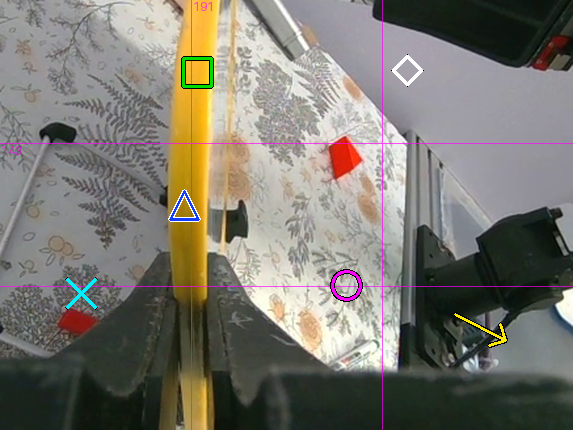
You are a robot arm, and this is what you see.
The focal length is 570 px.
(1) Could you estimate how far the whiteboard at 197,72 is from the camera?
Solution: ~3.7 in
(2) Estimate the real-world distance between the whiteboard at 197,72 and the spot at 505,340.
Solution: ~30.2 in
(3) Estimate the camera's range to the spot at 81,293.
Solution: ~12.7 in
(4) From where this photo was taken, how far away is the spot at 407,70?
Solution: ~33.0 in
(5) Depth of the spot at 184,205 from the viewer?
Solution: ~3.8 in
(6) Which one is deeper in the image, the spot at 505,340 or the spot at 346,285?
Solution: the spot at 505,340
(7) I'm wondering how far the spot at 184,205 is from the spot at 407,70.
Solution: ~31.2 in
